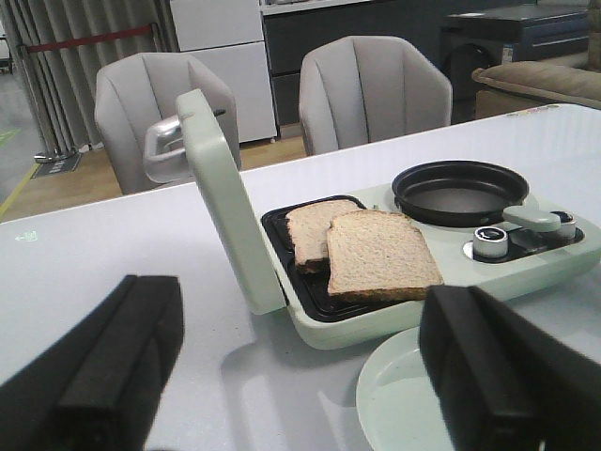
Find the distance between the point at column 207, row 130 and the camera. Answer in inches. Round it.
14 inches.
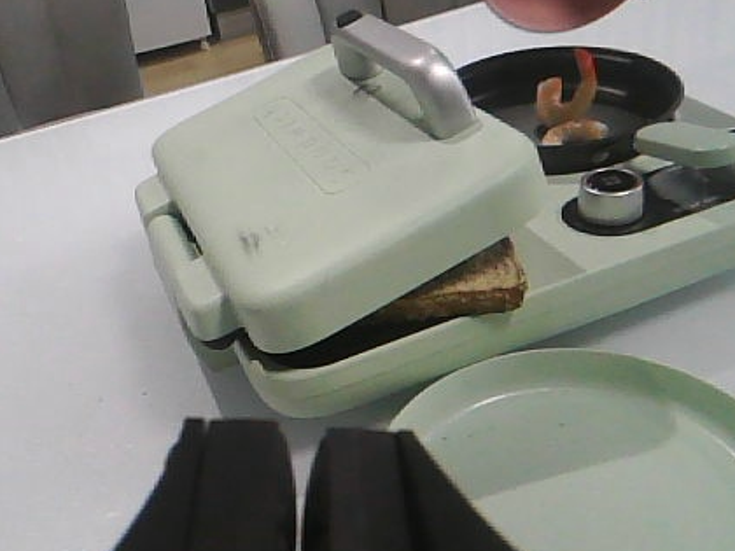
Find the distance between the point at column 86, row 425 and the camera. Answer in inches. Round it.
19 inches.
